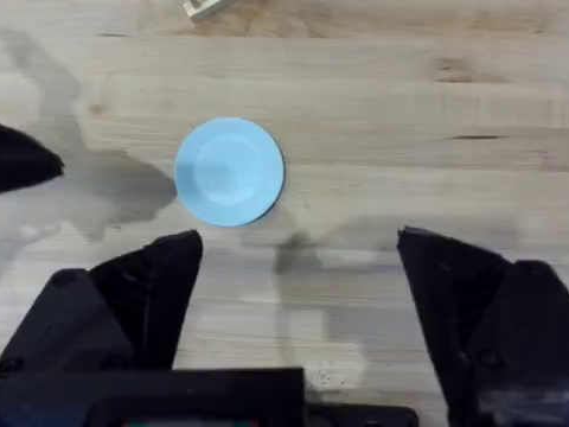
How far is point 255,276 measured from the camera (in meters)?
0.452

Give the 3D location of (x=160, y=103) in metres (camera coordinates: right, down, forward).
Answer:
(-0.133, -0.118, 0.469)

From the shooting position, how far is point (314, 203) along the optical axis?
1.480 ft

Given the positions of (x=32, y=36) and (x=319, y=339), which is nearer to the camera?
(x=319, y=339)

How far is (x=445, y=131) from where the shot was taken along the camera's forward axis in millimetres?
445

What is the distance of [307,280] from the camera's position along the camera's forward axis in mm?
448

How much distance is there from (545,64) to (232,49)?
329 millimetres

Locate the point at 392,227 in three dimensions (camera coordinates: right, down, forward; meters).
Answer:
(0.112, 0.014, 0.444)

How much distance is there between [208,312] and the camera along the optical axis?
0.453 m

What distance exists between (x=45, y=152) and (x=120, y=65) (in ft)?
0.737

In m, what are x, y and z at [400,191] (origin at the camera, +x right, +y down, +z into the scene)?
(0.120, -0.023, 0.445)

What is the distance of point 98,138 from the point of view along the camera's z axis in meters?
0.472

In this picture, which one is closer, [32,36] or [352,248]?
[352,248]

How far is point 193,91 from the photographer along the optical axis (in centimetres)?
46.7

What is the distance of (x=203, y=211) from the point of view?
1.489ft

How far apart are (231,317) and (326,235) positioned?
0.424ft

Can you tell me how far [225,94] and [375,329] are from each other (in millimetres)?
291

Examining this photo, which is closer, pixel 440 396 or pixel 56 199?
pixel 440 396

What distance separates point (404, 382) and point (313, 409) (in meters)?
0.095

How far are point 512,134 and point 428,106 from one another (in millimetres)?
91

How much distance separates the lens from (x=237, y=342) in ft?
1.473
